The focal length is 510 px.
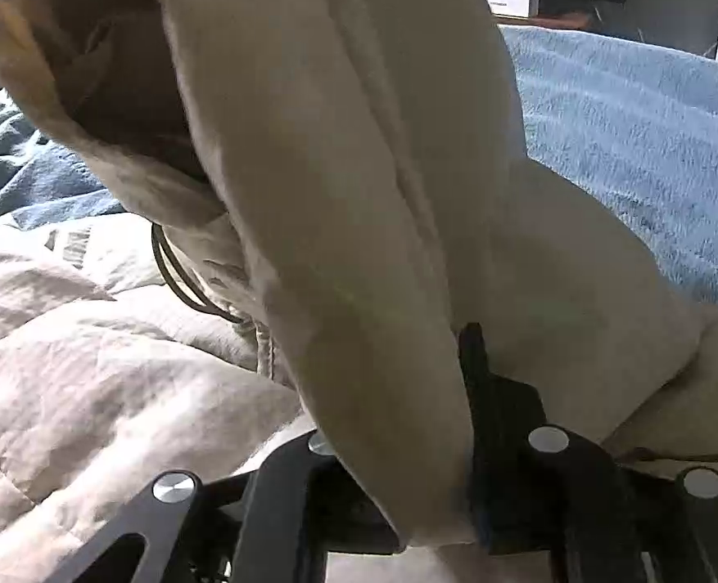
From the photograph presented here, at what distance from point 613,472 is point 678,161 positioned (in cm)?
34.8

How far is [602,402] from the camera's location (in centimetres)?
12.3

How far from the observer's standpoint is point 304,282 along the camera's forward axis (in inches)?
2.62

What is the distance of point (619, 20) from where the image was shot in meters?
1.188

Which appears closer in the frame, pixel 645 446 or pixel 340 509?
pixel 340 509

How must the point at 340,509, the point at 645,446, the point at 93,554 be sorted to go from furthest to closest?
the point at 645,446
the point at 340,509
the point at 93,554

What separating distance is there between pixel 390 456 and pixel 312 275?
0.098 feet

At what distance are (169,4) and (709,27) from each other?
1.603m

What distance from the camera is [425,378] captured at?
0.073 metres

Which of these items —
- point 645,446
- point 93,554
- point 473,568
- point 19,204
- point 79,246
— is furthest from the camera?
point 19,204

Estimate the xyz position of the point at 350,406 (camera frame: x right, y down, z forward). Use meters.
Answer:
(-0.001, 0.017, 0.072)

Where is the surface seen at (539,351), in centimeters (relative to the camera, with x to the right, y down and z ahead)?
(4.5, 1.6, 12.2)

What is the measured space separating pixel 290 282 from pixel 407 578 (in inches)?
3.70

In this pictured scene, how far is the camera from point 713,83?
370 millimetres

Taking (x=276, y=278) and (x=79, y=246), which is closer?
(x=276, y=278)

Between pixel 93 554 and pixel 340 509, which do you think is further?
pixel 340 509

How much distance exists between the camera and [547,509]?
0.069 m

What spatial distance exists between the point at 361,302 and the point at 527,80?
1.511 ft

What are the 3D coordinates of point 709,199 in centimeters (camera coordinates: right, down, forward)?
(24.4, -5.9, 28.7)

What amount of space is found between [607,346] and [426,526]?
0.080 metres

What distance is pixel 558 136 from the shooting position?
0.381 m

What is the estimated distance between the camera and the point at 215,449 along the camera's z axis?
0.497 feet

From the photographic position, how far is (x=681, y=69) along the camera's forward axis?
0.392m
